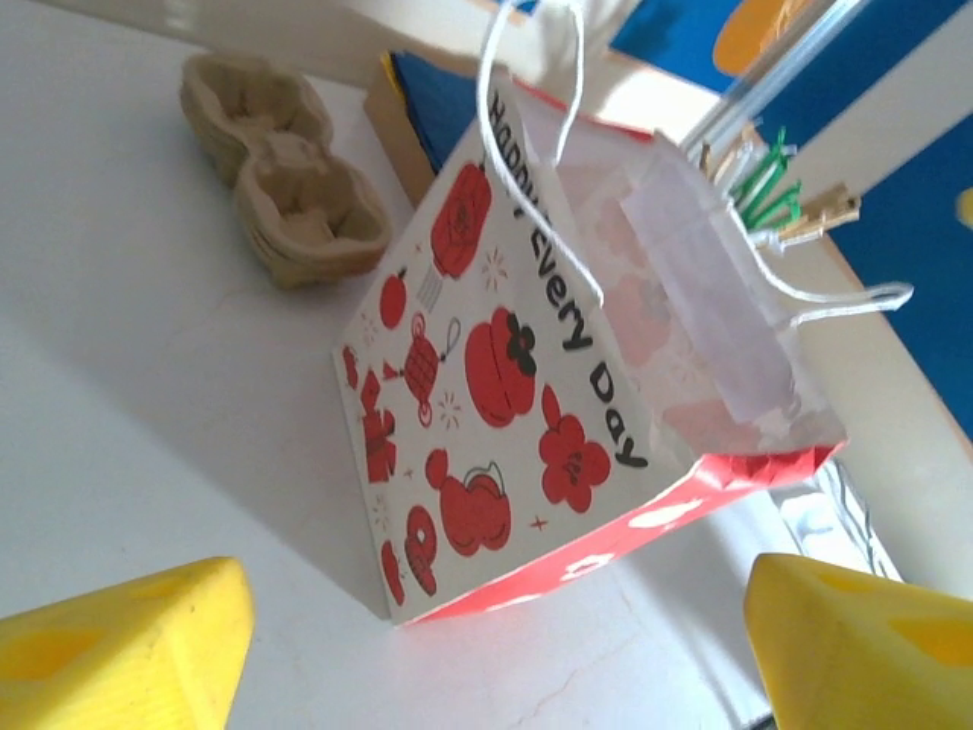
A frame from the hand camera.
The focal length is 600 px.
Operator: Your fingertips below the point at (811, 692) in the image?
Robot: No.
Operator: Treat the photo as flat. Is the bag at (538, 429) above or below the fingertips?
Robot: The bag at (538, 429) appears above the fingertips in the photo.
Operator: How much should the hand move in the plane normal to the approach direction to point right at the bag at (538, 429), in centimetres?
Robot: Move the gripper 2.0 cm to the right and 6.5 cm down.
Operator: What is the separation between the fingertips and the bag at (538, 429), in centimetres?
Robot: About 16.6 cm straight-line.
